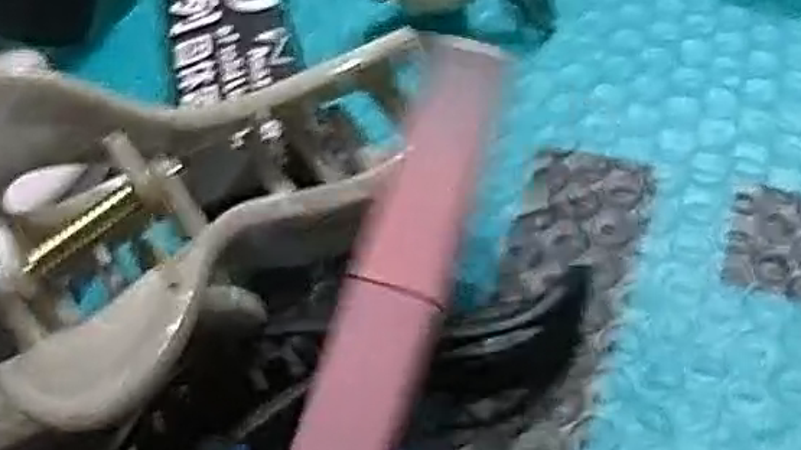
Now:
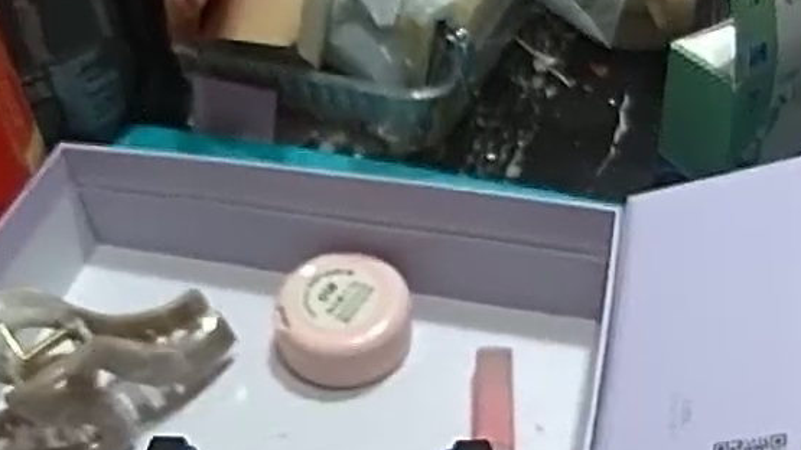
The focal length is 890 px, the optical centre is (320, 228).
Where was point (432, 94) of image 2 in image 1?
out of view
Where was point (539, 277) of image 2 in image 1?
out of view
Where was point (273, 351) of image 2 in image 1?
out of view
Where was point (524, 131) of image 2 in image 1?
out of view
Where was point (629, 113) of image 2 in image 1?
out of view
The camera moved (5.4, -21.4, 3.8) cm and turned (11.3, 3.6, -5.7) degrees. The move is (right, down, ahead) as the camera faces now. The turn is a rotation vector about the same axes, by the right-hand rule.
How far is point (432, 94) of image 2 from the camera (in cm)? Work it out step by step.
In image 1: out of view, so can't triangulate
Depth by eye ≈ 38.2 cm
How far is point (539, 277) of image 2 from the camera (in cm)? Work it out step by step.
In image 1: out of view, so can't triangulate
Depth by eye ≈ 31.5 cm
